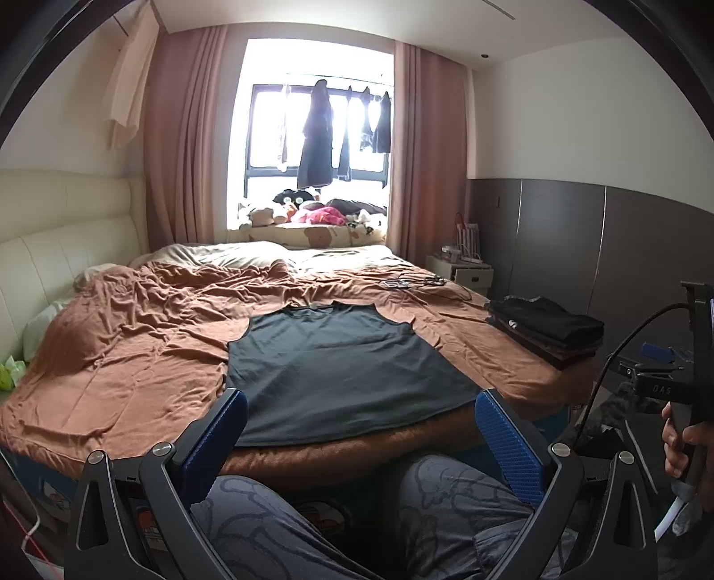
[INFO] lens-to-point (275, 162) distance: 2360 mm
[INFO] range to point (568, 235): 1299 mm
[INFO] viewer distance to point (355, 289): 1053 mm
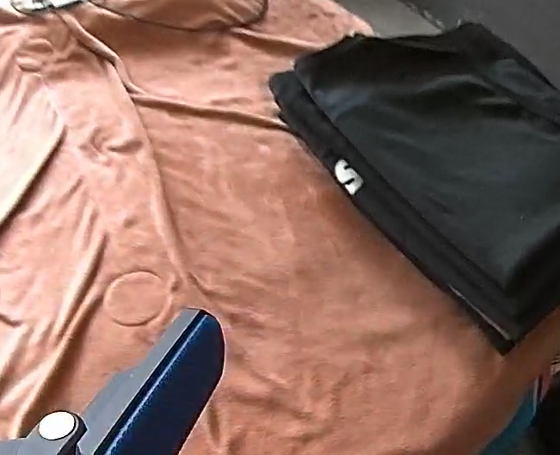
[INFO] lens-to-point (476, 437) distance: 408 mm
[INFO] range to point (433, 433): 385 mm
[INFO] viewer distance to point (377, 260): 485 mm
